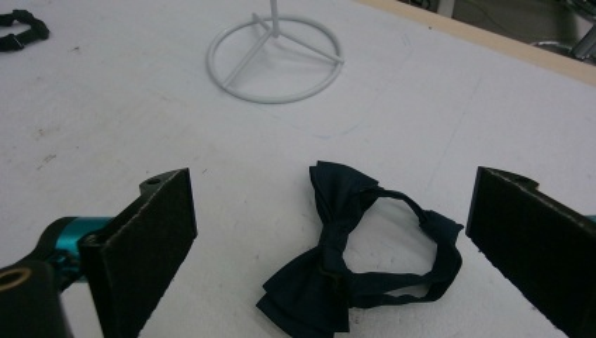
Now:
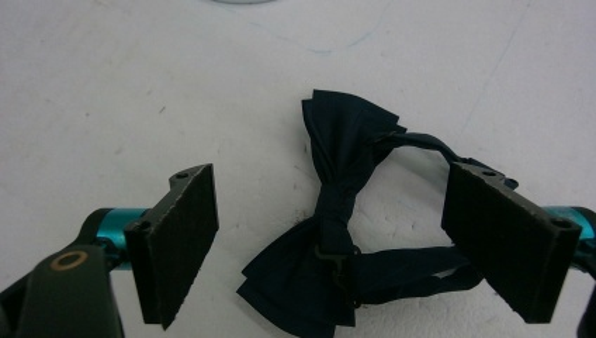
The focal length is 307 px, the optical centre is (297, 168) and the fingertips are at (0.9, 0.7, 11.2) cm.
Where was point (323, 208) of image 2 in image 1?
[325, 240]
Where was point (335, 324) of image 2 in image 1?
[334, 331]
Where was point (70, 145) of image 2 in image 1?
[132, 193]
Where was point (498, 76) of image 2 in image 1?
[447, 157]
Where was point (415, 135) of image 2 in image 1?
[390, 191]
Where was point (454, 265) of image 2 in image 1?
[423, 281]
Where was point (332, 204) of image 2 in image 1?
[331, 237]
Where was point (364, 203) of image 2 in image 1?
[355, 242]
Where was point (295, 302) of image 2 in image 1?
[303, 312]
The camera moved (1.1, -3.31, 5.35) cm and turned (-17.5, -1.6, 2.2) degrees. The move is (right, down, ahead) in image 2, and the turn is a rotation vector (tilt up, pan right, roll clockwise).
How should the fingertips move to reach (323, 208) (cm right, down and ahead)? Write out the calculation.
Match in image 1: (325, 240)
Lens distortion: small
Corrected for the turn = (325, 240) rotated by (17.5, 1.6, -2.2) degrees = (334, 144)
Disparity in y = 144 - 208 = -64 px
Pixels from centre = 144 - 168 = -24 px
Depth = (focal length * move down - pixels from centre * move ahead) / disparity = (307 * (-3.31) - (-24) * 5.35) / (-64) = (-1016.17 - (-128.4)) / (-64) = -887.77 / (-64) = 13.9 cm
Right of the camera = (x - centre x) * depth / focal length = (323 - 297) * 13.9 / 307 = 1.2 cm
Down from the camera = (y - centre y) * depth / focal length = (208 - 168) * 13.9 / 307 = 1.8 cm
Offset = (right, down, depth) - fingertips = (1.2, 1.8, 13.9) - (0.9, 0.7, 11.2) = (0.3, 1.1, 2.7) cm
Between the fingers? no
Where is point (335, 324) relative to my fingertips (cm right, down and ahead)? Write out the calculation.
Match in image 1: (334, 331)
Lens distortion: small
Corrected for the turn = (334, 331) rotated by (17.5, 1.6, -2.2) degrees = (343, 224)
Disparity in y = 224 - 324 = -100 px
Pixels from centre = 224 - 168 = 56 px
Depth = (focal length * move down - pixels from centre * move ahead) / disparity = (307 * (-3.31) - 56 * 5.35) / (-100) = (-1016.17 - 299.6) / (-100) = -1315.77 / (-100) = 13.2 cm
Right of the camera = (x - centre x) * depth / focal length = (335 - 297) * 13.2 / 307 = 1.6 cm
Down from the camera = (y - centre y) * depth / focal length = (324 - 168) * 13.2 / 307 = 6.7 cm
Offset = (right, down, depth) - fingertips = (1.6, 6.7, 13.2) - (0.9, 0.7, 11.2) = (0.7, 6.0, 2.0) cm
Between the fingers? no
